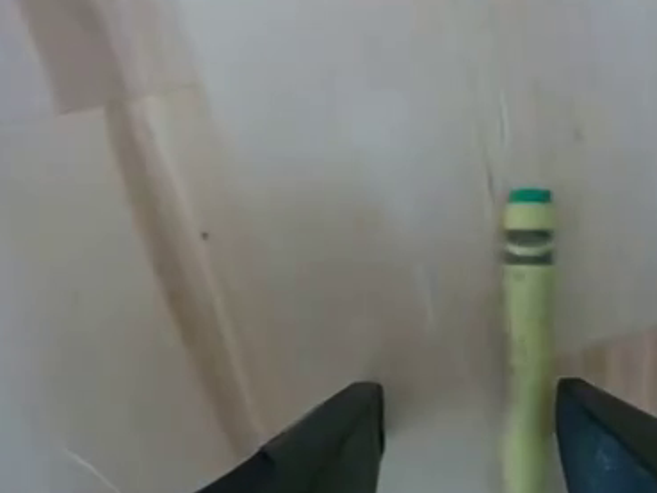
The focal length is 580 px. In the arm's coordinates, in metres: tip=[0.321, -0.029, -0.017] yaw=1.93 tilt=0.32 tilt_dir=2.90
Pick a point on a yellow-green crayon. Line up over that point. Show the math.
Yellow-green crayon: at (520, 378)
Where the gripper would land: (467, 403)
Error right in the image ≈ 0.007 m
Error up in the image ≈ 0.006 m
Image right, in the arm's axes = (cos(yaw), sin(yaw)) = (cos(1.93), sin(1.93)) = (-0.352, 0.936)
Image up, in the arm's axes = (-sin(yaw), cos(yaw)) = (-0.936, -0.352)
Move = error right × image right + error up × image up = 0.007 × (-0.352, 0.936) + 0.006 × (-0.936, -0.352) = (-0.008, 0.004) m
Goal = tip + move = (0.321, -0.029) + (-0.008, 0.004) = (0.313, -0.025) m
Length of the move = √((-0.008)² + 0.004²) = 0.009 m
Already lined up (within 0.02 m)? 0.009 < 0.02, so yes
